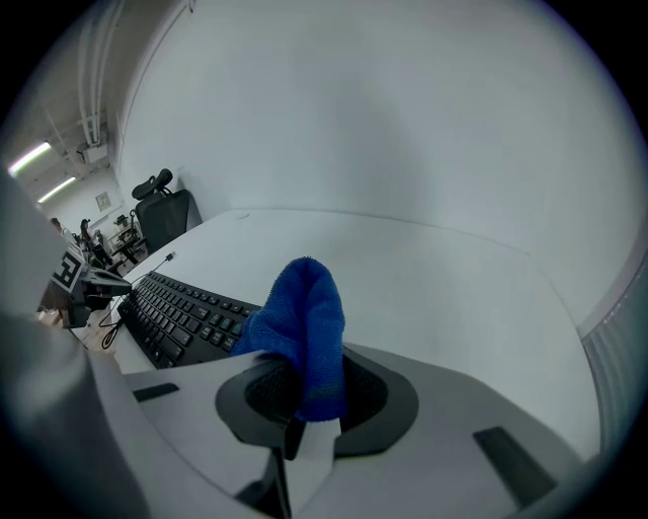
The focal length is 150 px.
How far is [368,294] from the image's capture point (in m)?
0.202

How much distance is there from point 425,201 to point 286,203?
0.442 meters

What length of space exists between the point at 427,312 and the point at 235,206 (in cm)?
79.6

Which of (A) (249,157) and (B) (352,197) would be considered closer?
(B) (352,197)

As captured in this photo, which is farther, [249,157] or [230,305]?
[249,157]

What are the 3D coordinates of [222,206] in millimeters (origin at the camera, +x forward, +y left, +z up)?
(685, 514, 300)

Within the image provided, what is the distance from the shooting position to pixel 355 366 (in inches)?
2.82

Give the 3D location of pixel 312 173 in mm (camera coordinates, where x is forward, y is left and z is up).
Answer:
(425, 28, 273)

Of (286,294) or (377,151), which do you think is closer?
(286,294)

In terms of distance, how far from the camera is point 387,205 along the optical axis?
0.386 m

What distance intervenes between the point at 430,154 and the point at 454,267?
0.266 meters

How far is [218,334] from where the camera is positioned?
0.141 m

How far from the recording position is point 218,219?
1.856ft

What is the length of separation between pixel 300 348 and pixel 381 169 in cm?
42.3

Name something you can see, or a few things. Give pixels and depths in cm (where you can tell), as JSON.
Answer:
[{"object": "keyboard", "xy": [181, 315]}, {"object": "cloth", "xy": [304, 330], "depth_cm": 9.3}]

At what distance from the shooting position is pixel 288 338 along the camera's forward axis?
8.5 centimetres

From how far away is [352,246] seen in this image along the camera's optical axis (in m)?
0.300

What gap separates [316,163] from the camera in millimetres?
403
